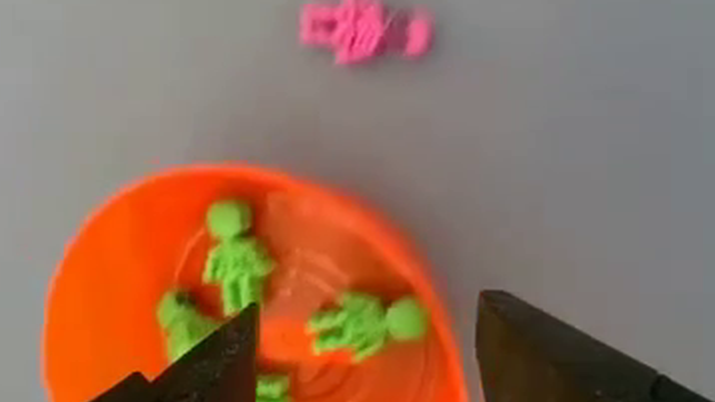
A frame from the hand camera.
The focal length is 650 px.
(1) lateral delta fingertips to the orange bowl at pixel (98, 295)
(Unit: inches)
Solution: 2.5 in left
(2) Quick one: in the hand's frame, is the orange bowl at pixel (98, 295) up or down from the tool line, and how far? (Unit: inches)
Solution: 1.1 in down
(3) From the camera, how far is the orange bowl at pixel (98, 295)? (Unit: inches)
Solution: 7.1 in
